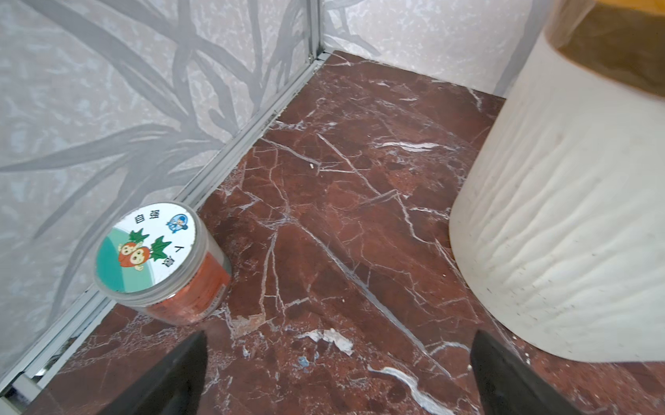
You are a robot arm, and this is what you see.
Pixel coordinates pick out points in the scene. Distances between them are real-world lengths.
Between the spot at pixel [531, 172] and the spot at pixel [68, 386], the distance is 414 mm.
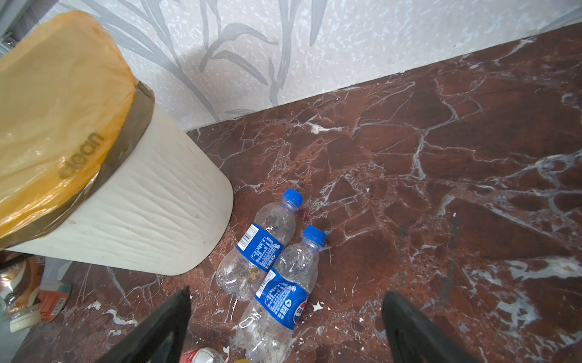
Between the spot at pixel [383, 204] and the spot at pixel [280, 184], the distance is 175 mm.
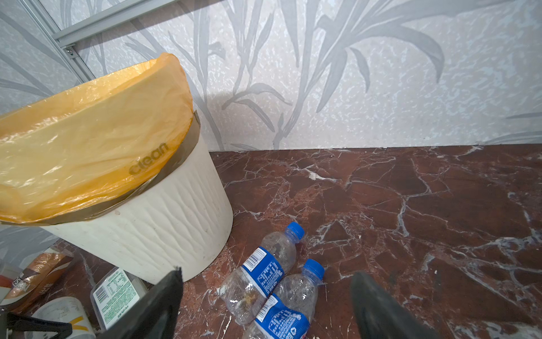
Between the spot at pixel [420, 65] and the spot at pixel [249, 124], the distance is 411 mm.
